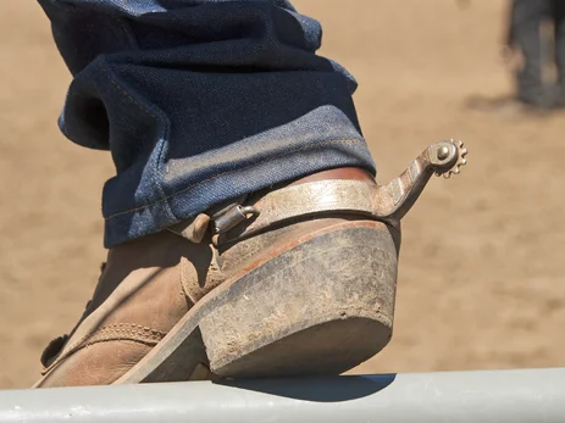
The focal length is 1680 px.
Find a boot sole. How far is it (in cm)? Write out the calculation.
Position in the image: (289, 313)
Opposite edges: (114, 382), (394, 267)
Span in pixels = √((394 - 114)² + (382 - 267)²) = 303 px
Real span ≈ 13.9 cm
Depth = focal length × real span / span in pixels = 1680 × 13.9 / 303 = 77.1 cm
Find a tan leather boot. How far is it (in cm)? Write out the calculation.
Position in the image: (251, 284)
Opposite edges: (35, 387), (464, 160)
Span in pixels = √((464 - 35)² + (387 - 160)²) = 485 px
Real span ≈ 22.6 cm
Depth = focal length × real span / span in pixels = 1680 × 22.6 / 485 = 78.3 cm
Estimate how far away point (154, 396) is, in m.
0.717
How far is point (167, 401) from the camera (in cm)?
71.4
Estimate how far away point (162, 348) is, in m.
0.807
